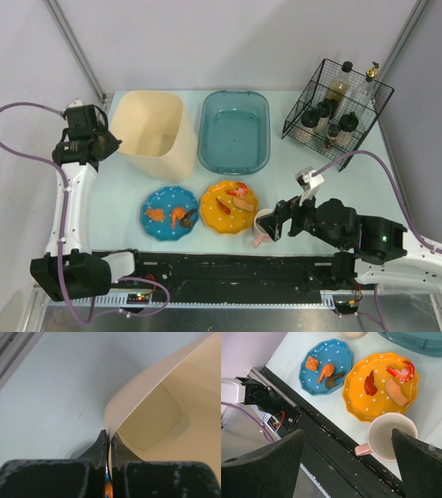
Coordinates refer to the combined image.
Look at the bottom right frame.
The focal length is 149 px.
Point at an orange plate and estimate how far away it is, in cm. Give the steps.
Position in the image: (356, 401)
Edges: (342, 395), (418, 376)
Apparent size = sqrt((418 - 342)^2 + (395 - 376)^2) = 78 px
Actual size ≈ 19.5 cm
Distance = focal length * actual size / apparent size = 149 * 19.5 / 78 = 37.2 cm
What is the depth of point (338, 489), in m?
0.368
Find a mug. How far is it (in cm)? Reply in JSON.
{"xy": [387, 437], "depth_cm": 28.6}
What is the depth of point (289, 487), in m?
0.111
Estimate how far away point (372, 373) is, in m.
0.402
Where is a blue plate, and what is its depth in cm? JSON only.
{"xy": [339, 359], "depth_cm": 46.7}
